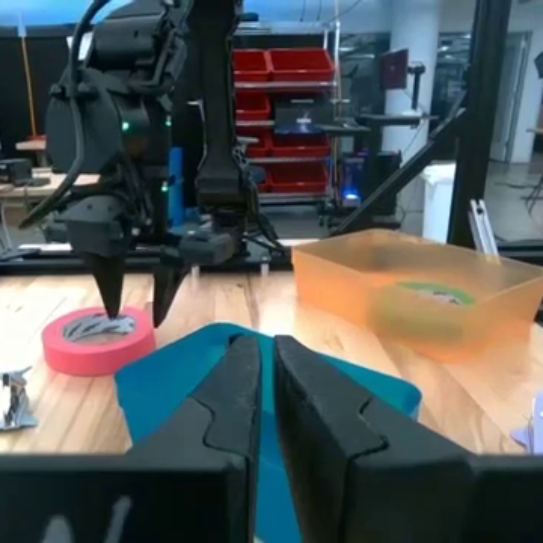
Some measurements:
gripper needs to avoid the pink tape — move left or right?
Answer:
right
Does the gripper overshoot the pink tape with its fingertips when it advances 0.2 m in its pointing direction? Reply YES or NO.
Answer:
NO
